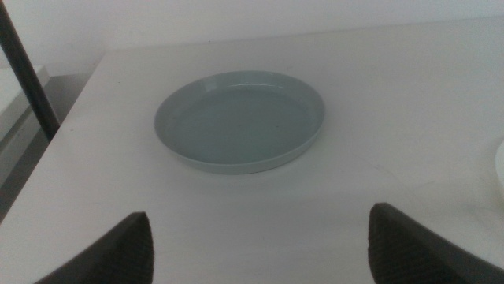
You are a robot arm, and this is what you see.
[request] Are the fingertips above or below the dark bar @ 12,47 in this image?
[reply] In the image, the fingertips are below the dark bar @ 12,47.
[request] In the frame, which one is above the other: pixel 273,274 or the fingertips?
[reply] The fingertips appear above pixel 273,274 in the frame.
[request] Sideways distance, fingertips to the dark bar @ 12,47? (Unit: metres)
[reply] The arm's lateral step to align the jaws with the dark bar @ 12,47 is 0.250 m to the left.
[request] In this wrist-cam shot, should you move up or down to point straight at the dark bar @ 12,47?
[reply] Per the wrist feed, pointing the jaws at the dark bar @ 12,47 needs a move up.
